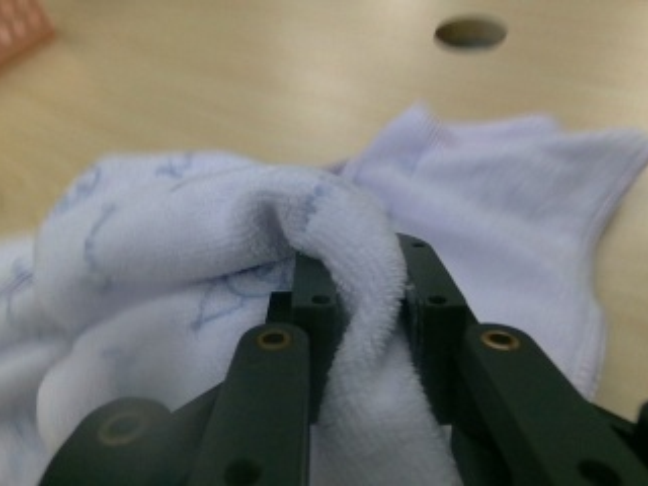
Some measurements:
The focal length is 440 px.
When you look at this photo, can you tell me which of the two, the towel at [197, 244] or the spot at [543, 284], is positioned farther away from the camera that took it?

spot at [543, 284]

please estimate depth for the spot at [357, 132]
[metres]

0.258

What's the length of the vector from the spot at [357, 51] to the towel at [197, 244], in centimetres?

25.0

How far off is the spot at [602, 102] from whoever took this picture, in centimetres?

24.6

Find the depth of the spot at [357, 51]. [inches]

12.4

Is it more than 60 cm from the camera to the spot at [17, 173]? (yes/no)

No

